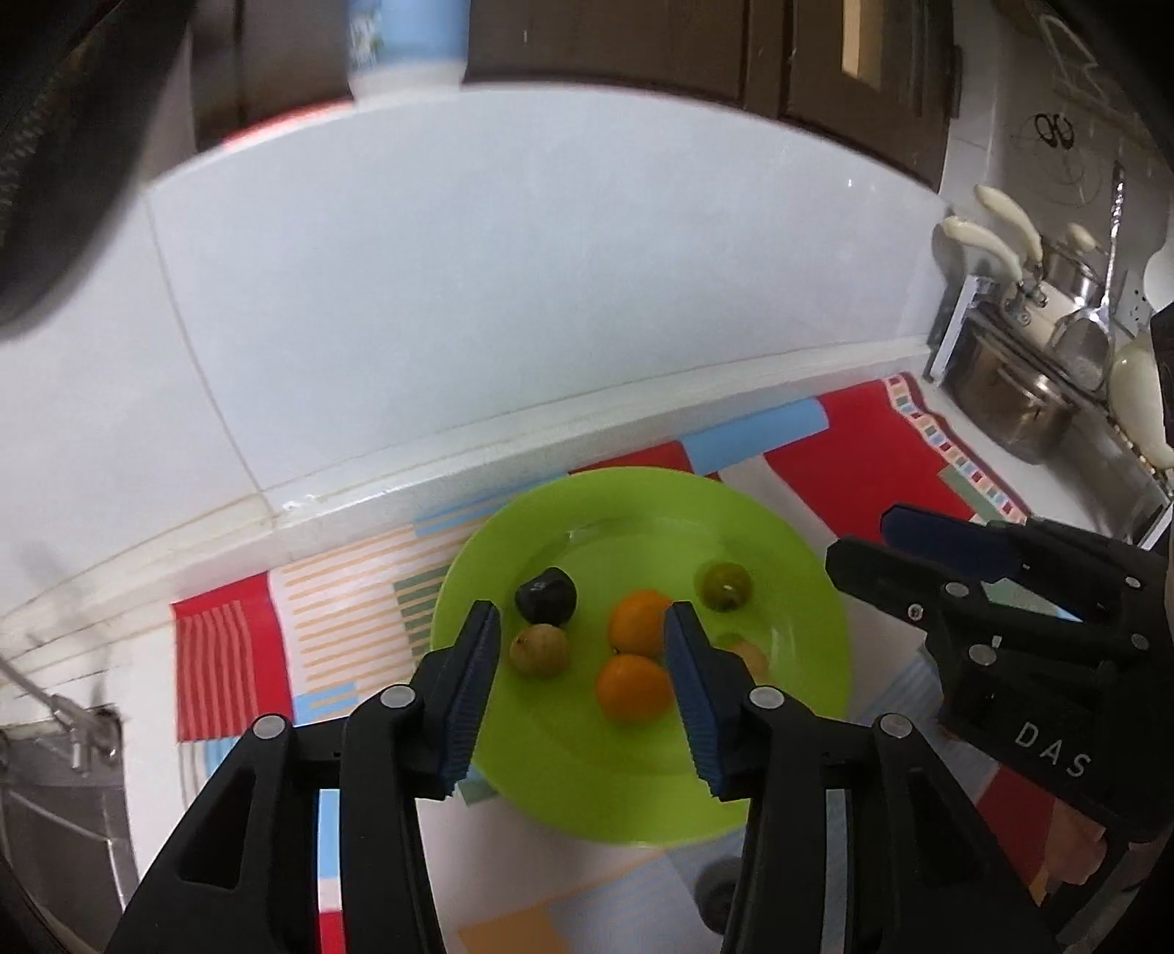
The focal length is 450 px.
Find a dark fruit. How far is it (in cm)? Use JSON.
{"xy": [545, 595], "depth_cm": 21.5}
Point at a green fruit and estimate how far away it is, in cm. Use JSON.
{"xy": [728, 585], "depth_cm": 22.4}
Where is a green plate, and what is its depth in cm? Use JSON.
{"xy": [587, 777], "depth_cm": 16.8}
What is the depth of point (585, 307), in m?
0.238
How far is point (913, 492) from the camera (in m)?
0.312
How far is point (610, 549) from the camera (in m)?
0.263
